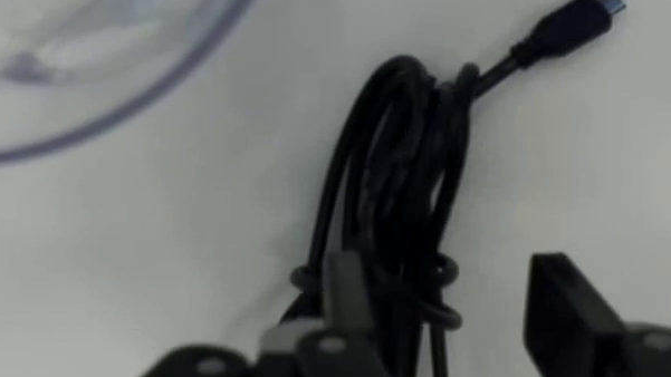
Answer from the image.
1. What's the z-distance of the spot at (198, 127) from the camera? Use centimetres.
Roughly 24.9cm.
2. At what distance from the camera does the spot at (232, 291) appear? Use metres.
Roughly 0.269m.
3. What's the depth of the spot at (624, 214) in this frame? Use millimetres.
Roughly 251mm.
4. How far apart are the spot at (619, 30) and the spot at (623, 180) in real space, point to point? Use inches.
Roughly 1.8in.
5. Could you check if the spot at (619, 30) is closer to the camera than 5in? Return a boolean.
False
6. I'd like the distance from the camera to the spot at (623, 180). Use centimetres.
Roughly 24.8cm.
